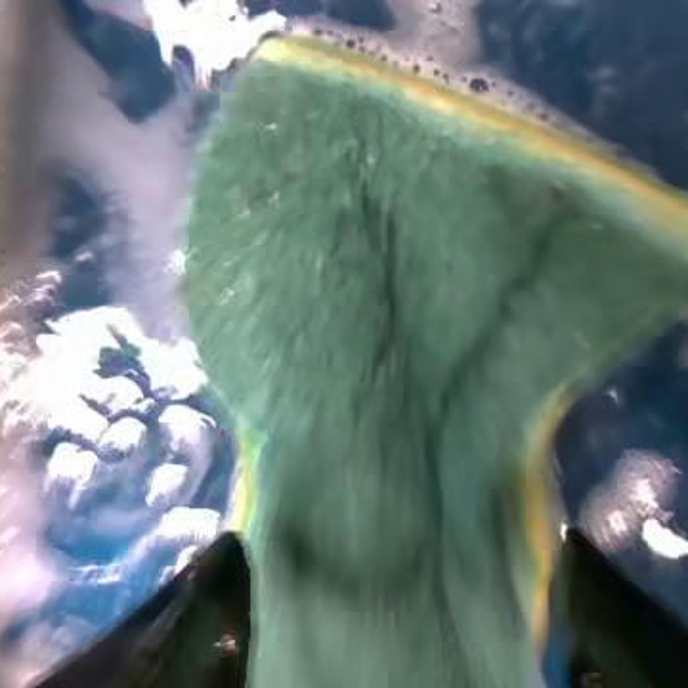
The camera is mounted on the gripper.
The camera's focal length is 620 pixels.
fingertips—the green sponge at pixel 404,325 distance?
About 38 mm straight-line.
